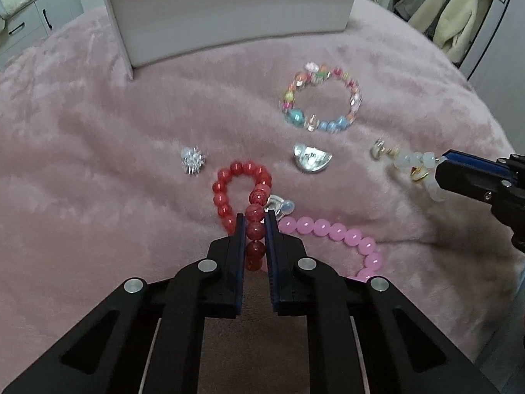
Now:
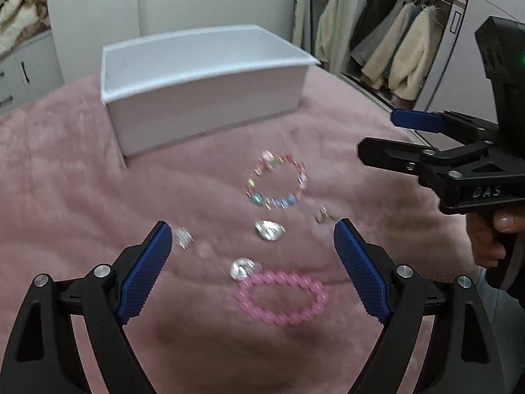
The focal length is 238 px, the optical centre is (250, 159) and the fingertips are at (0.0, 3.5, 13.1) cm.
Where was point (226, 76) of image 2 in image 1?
out of view
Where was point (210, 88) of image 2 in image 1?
out of view
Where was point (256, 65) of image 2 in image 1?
out of view
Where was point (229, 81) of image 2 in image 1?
out of view
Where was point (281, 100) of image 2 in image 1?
[327, 15]
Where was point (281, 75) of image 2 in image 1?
out of view
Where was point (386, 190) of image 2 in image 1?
[449, 132]
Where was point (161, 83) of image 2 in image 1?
out of view
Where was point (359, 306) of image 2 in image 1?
[413, 280]
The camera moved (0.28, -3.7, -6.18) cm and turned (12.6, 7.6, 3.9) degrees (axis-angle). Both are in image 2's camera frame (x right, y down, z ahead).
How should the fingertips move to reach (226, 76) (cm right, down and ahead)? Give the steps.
Match in image 1: out of view, so can't triangulate
Depth ≈ 26.4 cm
Right of the camera ≈ -2.8 cm
Down from the camera ≈ -9.7 cm
Offset = (right, down, depth) - fingertips = (-2.8, -9.7, 26.4) - (0.0, 3.5, 13.1) = (-2.8, -13.2, 13.3) cm
Is that point where the fingertips would close? no
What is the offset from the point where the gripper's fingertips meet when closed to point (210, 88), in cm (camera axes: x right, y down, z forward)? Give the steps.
Match in image 1: out of view, so can't triangulate
Depth ≈ 26.7 cm
Right of the camera ≈ -4.6 cm
Down from the camera ≈ -8.3 cm
Offset = (right, down, depth) - fingertips = (-4.6, -8.3, 26.7) - (0.0, 3.5, 13.1) = (-4.6, -11.8, 13.6) cm
Is that point where the fingertips would close? no
